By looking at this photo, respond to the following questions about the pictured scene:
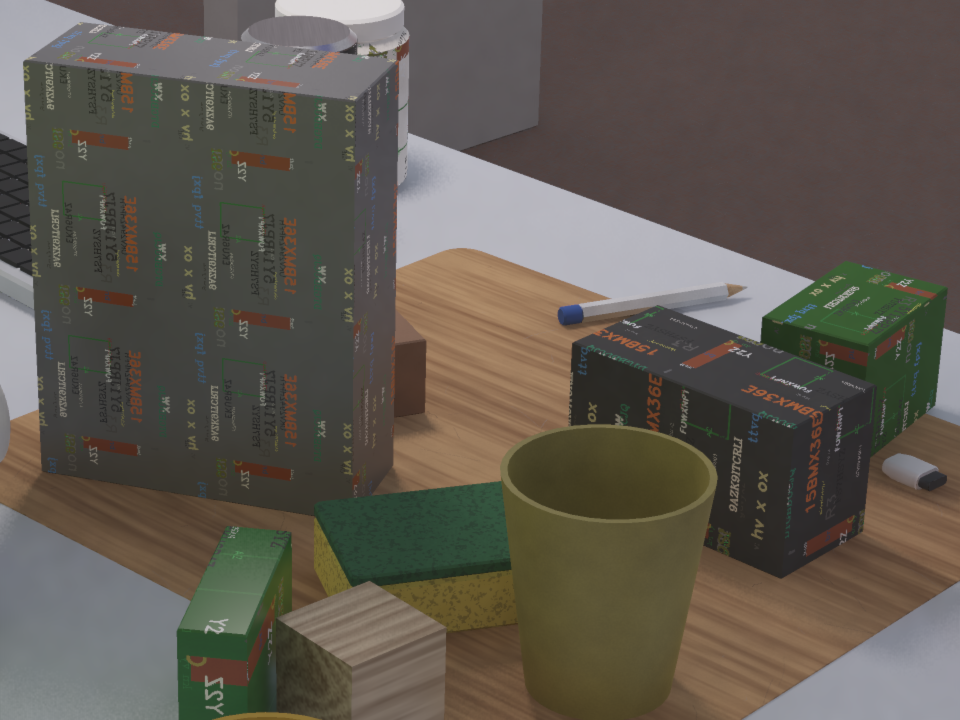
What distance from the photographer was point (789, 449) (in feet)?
3.912

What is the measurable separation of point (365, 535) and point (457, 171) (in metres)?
0.546

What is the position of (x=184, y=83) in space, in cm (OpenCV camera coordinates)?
(-13.0, -12.2, 119.2)

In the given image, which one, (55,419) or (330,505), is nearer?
(330,505)

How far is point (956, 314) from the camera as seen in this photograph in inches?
128.94

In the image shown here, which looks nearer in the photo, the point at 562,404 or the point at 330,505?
the point at 330,505

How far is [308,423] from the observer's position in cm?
124.2

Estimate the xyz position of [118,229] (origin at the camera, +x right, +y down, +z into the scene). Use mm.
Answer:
(-164, -59, 1231)

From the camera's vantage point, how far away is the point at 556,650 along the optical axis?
3.591 feet

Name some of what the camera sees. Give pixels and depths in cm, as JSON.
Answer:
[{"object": "box", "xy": [213, 264], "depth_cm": 122.4}, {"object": "cup", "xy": [604, 571], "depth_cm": 106.6}]

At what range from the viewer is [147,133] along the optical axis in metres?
1.207

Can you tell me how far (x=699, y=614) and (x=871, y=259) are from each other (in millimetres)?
2287

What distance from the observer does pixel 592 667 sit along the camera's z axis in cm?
109.2

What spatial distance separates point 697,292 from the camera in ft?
4.908

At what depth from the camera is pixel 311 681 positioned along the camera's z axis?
107.3 cm

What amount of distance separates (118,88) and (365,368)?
0.556 feet

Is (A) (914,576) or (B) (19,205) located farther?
(B) (19,205)

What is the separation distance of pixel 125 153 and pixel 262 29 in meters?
0.340
